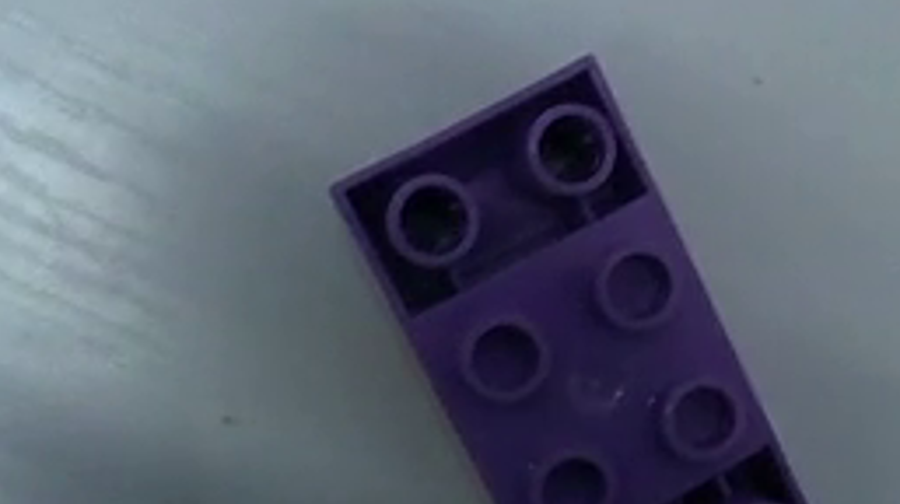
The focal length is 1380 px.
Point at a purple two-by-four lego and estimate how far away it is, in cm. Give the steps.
Position in the image: (583, 369)
Edges: (462, 442), (715, 314)
Size in pixels = √((715 - 462)² + (442 - 314)²) = 284 px
True size ≈ 3.0 cm
Depth = focal length × true size / size in pixels = 1380 × 3.0 / 284 = 14.6 cm
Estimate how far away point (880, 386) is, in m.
0.17
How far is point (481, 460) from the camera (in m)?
0.14
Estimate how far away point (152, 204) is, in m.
0.15
